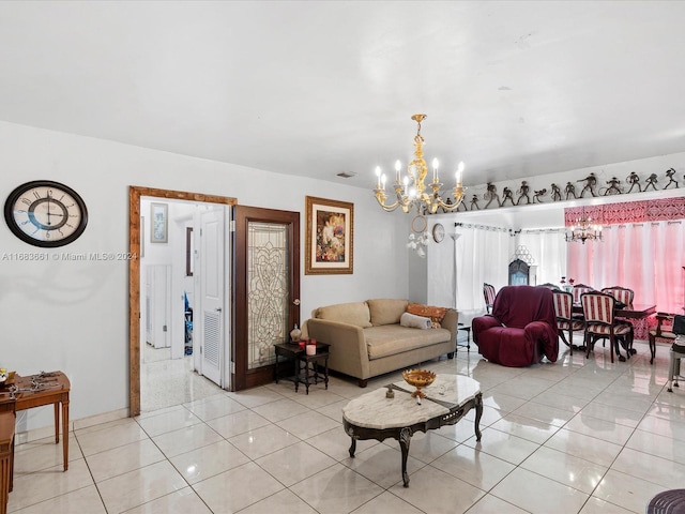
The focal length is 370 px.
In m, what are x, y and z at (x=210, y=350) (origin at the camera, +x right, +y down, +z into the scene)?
(-1.63, 1.15, 4.53)

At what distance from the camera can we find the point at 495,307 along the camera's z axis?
18.9 feet

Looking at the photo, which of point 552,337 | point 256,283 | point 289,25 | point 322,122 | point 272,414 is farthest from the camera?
point 552,337

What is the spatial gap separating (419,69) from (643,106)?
1.83m

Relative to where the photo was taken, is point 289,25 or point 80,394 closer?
point 289,25

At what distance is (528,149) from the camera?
146 inches

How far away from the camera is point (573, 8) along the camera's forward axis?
163 centimetres

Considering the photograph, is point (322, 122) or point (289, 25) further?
point (322, 122)

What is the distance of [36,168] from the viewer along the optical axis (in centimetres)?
305

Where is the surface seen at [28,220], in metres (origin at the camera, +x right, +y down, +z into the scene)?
(-2.57, -0.30, 3.01)

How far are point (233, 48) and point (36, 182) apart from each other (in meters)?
2.27

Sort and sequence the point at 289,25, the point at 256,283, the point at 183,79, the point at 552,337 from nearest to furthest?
the point at 289,25
the point at 183,79
the point at 256,283
the point at 552,337

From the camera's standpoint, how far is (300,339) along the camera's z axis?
14.6 ft

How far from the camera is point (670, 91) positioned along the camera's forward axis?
95.7 inches

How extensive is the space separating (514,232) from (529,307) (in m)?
3.76

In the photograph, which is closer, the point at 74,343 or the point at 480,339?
the point at 74,343

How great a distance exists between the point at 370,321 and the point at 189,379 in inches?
98.7

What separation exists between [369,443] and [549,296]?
12.3 ft

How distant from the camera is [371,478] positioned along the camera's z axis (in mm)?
2471

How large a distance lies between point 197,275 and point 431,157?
10.5 ft

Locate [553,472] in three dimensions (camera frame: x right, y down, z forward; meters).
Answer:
(1.44, 1.47, 2.51)

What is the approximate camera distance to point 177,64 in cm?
209

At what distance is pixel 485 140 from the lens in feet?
11.3
